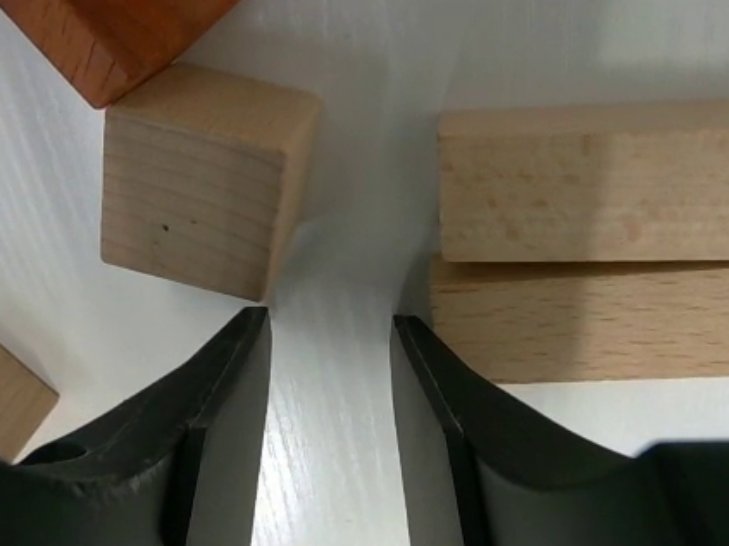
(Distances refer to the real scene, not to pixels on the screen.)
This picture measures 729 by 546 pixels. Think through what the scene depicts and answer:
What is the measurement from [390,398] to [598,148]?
78 mm

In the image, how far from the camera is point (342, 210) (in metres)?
0.139

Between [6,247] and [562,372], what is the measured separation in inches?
4.97

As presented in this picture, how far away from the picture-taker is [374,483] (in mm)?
178

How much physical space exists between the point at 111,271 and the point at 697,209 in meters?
0.121

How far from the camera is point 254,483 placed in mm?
128

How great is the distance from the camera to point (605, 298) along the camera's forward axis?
0.416 feet

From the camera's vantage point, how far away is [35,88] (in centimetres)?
13.3

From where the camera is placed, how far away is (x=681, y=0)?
111 mm

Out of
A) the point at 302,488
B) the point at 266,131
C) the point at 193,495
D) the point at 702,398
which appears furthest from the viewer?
the point at 302,488

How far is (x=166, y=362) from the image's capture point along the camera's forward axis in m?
0.166

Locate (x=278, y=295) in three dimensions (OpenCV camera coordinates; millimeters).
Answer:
(-19, 5, 151)

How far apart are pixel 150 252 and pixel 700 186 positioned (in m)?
0.093

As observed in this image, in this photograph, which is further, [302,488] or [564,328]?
[302,488]

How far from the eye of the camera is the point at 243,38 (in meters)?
0.123

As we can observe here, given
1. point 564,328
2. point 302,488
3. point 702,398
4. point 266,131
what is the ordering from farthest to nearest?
point 302,488, point 702,398, point 564,328, point 266,131

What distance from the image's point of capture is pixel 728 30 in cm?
11.2

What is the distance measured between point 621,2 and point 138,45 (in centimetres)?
7.9

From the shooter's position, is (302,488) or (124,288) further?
(302,488)

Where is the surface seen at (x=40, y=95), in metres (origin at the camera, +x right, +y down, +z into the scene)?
(-0.066, -0.036, 0.133)

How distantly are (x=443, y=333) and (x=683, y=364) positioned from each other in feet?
0.149

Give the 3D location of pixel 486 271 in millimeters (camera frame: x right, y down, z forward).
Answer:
(23, 0, 129)

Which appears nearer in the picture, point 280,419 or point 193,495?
point 193,495
